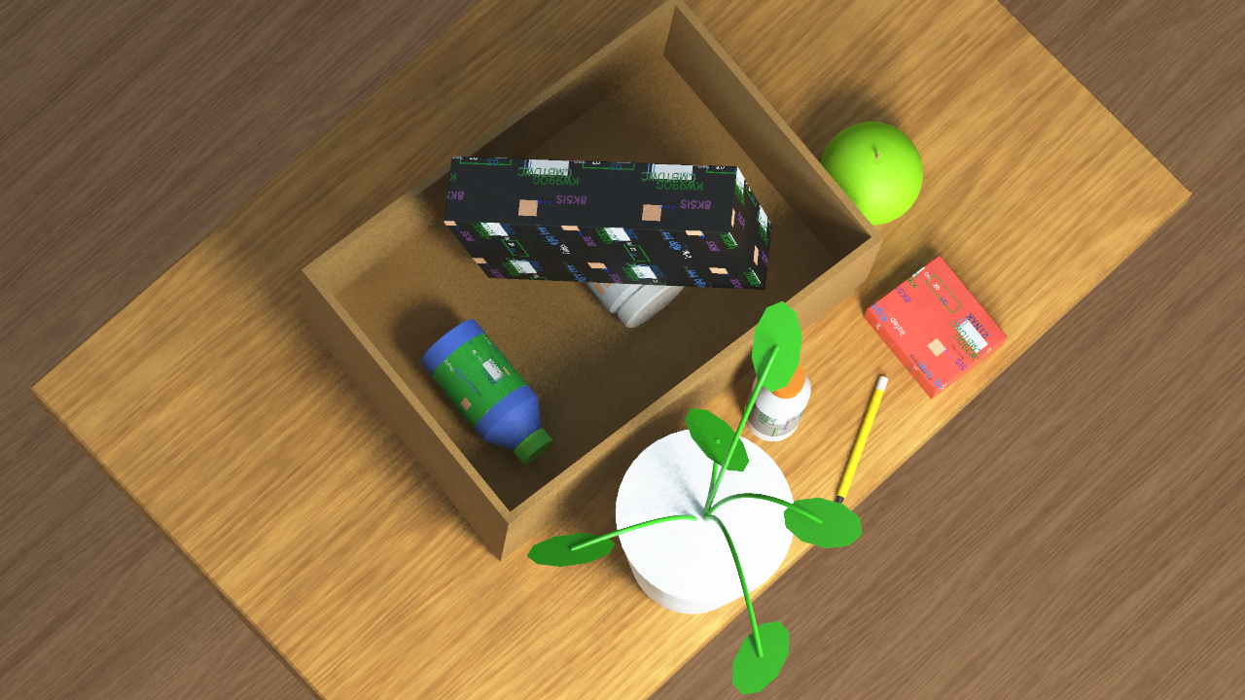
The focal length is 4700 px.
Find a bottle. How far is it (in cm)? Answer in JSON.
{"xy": [779, 407], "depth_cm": 371.1}
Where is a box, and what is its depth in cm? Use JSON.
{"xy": [935, 327], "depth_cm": 380.1}
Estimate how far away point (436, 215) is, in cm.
379.7
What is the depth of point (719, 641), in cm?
470.4
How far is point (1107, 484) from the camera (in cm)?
478.2
